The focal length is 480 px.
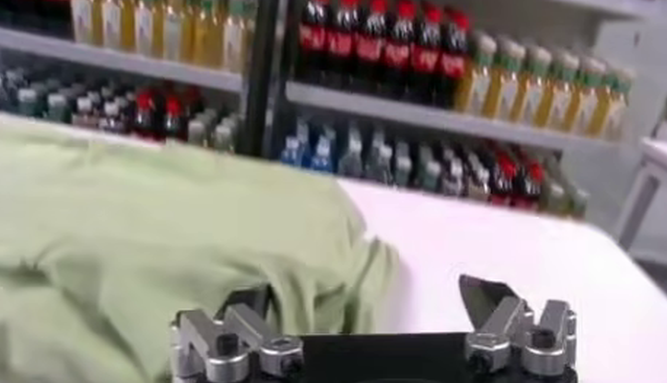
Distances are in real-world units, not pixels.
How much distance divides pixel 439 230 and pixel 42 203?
344 mm

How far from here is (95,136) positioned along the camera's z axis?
0.532 m

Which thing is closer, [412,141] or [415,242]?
[415,242]

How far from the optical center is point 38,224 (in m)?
0.362

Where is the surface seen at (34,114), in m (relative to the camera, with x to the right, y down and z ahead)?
(-0.775, -0.200, 1.284)

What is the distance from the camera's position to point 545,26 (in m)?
1.460

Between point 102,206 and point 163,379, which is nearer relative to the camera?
point 163,379

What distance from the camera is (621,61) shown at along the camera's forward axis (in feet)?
4.239

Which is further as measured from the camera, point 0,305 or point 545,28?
point 545,28

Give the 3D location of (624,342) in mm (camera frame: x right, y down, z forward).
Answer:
(219, 114, 352)

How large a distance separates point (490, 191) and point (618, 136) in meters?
0.363

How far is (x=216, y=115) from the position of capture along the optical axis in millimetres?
1372

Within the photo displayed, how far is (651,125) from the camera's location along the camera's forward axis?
3.738 ft

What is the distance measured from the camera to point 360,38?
3.899 ft

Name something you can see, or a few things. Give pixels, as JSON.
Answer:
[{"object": "cloth", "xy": [104, 255]}]

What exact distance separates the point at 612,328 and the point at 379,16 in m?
0.978

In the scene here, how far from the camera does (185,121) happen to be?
1.291 metres

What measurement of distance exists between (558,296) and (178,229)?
317 millimetres
